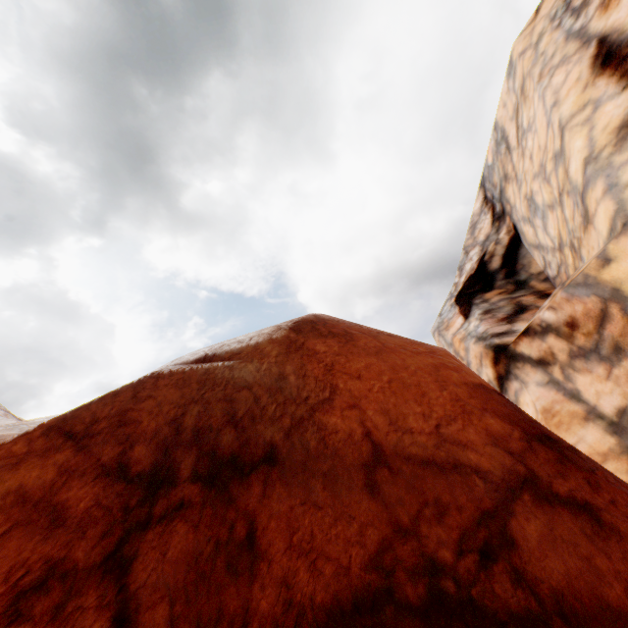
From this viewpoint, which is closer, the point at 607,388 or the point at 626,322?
the point at 626,322

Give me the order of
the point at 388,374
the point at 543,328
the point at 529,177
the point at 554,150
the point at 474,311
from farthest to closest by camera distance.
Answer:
the point at 474,311 > the point at 529,177 > the point at 554,150 > the point at 543,328 > the point at 388,374

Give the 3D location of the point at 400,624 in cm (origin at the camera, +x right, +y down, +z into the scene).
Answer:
(38, 137, 138)

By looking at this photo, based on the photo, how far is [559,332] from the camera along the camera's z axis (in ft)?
20.8

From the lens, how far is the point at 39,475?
2441 mm

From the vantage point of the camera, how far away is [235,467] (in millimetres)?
2072

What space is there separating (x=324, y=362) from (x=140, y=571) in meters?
1.69

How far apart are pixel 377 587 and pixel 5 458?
306cm

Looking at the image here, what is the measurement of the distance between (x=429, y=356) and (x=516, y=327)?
778 centimetres

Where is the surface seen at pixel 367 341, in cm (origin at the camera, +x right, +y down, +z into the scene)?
(47, 25, 277)

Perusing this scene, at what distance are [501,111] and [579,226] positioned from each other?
682cm

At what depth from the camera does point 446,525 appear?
5.41 ft

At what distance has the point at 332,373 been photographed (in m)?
2.45

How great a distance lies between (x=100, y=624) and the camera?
1.63 m

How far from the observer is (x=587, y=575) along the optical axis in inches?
54.8

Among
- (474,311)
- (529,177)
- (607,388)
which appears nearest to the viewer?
(607,388)

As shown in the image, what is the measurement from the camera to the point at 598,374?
5723 mm

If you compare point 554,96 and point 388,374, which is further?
point 554,96

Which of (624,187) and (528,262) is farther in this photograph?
(528,262)

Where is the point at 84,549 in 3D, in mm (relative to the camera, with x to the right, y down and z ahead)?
(-1531, 1570, 2098)

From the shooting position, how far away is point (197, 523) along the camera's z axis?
73.0 inches

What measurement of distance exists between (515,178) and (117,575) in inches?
524

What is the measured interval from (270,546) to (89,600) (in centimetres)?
109
